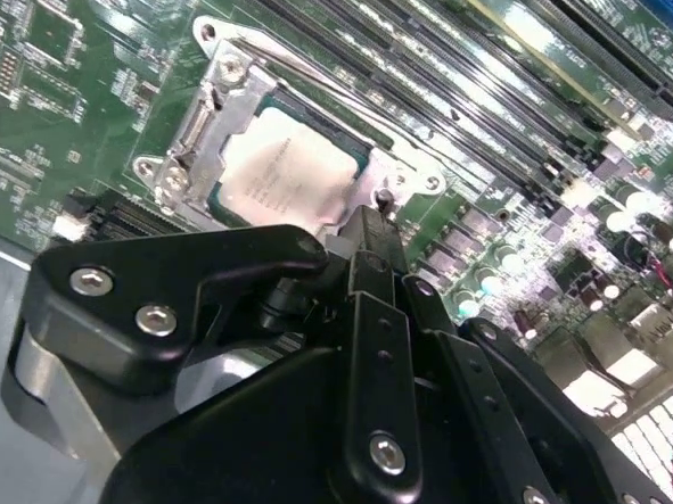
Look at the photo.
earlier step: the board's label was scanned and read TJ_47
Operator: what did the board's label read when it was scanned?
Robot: it read TJ_47.
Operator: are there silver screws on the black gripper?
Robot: yes, there are
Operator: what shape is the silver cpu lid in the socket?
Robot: it's roughly square with rounded corners.
Operator: how far between the motherboard near x=57, y=100 and the spot at pixel x=155, y=66
Robot: 0.040 m
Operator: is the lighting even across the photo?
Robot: no, there are bright glare spots on some of the metal and plastic parts.
Operator: How far away does the spot at pixel x=205, y=116 sit from the point where this was shot?
Robot: 0.160 m
